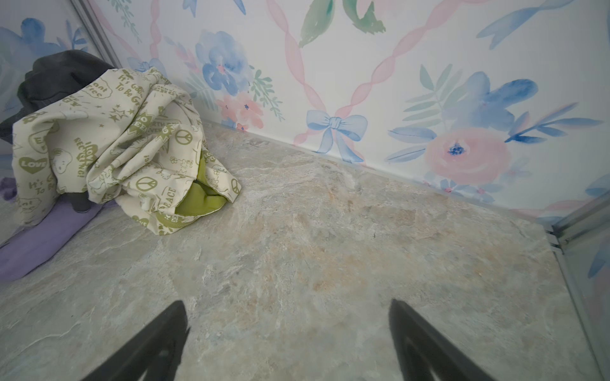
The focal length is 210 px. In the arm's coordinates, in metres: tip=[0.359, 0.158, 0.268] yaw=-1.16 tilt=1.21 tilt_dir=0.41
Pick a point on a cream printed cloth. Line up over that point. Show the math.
Cream printed cloth: at (115, 142)
Where the gripper would land: (282, 369)
Offset right in the image ≈ -0.280 m
Offset up in the image ≈ 0.268 m
Image right, in the arm's axes = (cos(yaw), sin(yaw)) = (cos(-1.16), sin(-1.16)) = (0.399, -0.917)
Image up, in the arm's axes = (-sin(yaw), cos(yaw)) = (0.917, 0.399)
Move = offset right × image right + offset up × image up = -0.280 × (0.399, -0.917) + 0.268 × (0.917, 0.399) = (0.134, 0.364) m
Target = tip + move = (0.359, 0.158) + (0.134, 0.364) = (0.493, 0.522) m
Distance to move = √(0.134² + 0.364²) = 0.388 m
Lined up before moving (within 0.02 m)? 0.388 ≥ 0.02, so no
